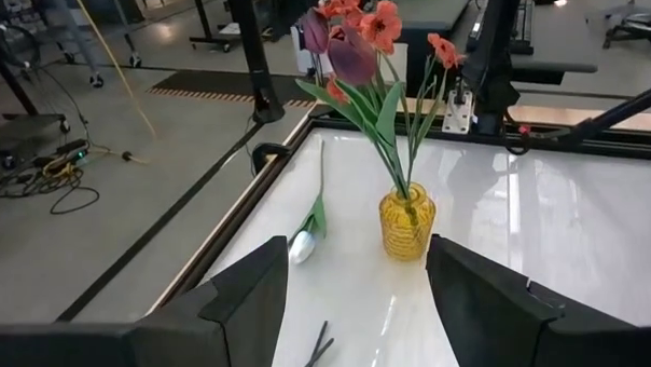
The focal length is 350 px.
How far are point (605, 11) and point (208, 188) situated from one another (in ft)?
14.12

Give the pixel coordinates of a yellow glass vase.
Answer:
(406, 220)

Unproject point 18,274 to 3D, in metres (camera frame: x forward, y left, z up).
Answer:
(1.737, 1.541, -0.458)

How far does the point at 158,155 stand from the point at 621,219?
8.478 ft

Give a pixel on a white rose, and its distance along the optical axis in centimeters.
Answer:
(302, 244), 49.2 centimeters

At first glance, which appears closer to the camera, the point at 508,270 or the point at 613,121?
the point at 508,270

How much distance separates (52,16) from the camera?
11.733 ft

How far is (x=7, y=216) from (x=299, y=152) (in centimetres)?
235.6

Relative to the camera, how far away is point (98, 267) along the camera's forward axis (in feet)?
5.65

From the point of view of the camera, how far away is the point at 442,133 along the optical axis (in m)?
0.70

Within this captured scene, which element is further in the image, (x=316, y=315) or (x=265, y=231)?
(x=265, y=231)

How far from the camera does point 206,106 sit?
305.8cm

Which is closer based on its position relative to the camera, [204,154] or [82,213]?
[82,213]

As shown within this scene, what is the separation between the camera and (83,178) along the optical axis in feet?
7.78

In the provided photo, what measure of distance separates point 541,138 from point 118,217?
6.981 feet

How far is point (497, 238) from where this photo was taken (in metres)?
0.50

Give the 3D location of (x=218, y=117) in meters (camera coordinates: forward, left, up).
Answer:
(2.869, 0.877, 0.541)

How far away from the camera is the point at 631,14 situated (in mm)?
3294

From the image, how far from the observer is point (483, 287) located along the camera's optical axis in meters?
0.07
